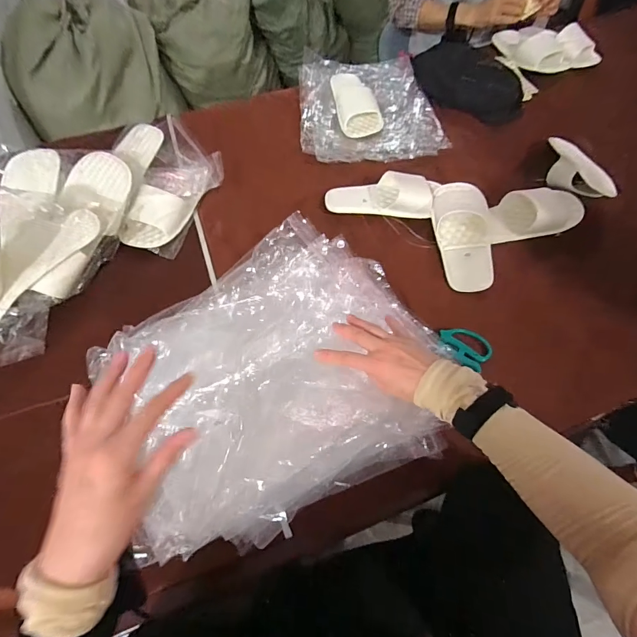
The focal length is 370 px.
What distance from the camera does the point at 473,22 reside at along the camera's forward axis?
3.411 feet

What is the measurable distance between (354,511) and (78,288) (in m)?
0.60

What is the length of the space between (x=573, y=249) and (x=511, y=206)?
0.14 metres

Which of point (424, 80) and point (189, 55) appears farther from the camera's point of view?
point (189, 55)

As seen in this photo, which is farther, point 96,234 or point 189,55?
point 189,55

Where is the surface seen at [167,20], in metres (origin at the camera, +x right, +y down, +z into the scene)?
(-0.632, -1.236, 1.712)

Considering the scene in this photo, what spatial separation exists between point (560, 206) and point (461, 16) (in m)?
0.71

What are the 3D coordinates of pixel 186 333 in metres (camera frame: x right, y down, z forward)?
(-0.180, 0.024, 0.508)

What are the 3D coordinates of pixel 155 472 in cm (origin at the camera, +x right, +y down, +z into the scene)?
(-12.7, 12.2, 28.0)

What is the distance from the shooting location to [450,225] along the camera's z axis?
0.70 m

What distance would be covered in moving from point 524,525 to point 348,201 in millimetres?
613

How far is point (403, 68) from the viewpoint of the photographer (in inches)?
38.95

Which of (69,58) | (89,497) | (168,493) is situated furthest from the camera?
(69,58)

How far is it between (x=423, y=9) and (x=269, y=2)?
1023 mm

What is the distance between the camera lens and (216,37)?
1735mm

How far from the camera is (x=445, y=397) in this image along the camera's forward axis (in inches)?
14.94

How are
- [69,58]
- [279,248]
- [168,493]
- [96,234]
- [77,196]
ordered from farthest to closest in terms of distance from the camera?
[69,58]
[77,196]
[96,234]
[279,248]
[168,493]

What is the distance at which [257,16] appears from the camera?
1.88m

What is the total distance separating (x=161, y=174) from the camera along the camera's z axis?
30.17 inches

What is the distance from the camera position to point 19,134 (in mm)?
1392

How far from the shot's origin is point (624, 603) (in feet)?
0.77

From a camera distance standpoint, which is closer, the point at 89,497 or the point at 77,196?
the point at 89,497

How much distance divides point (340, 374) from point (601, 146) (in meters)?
0.77
